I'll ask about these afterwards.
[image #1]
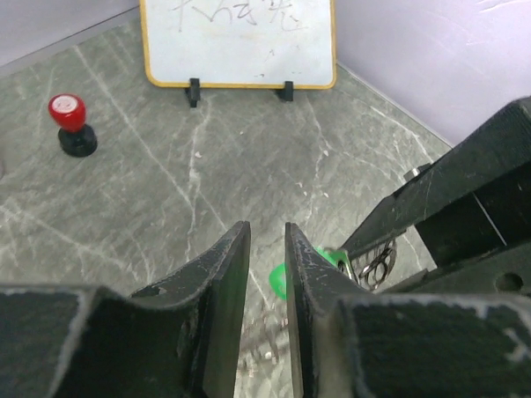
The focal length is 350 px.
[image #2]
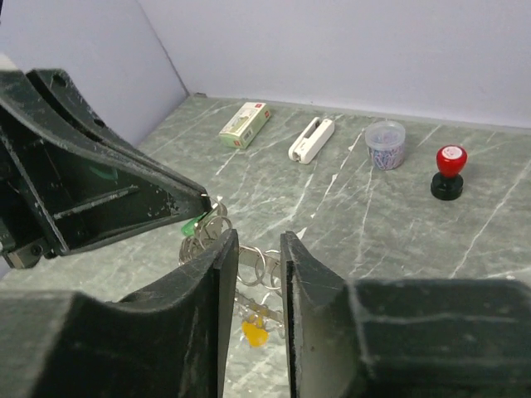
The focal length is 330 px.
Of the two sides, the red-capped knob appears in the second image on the right.
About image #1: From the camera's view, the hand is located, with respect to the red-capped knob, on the right.
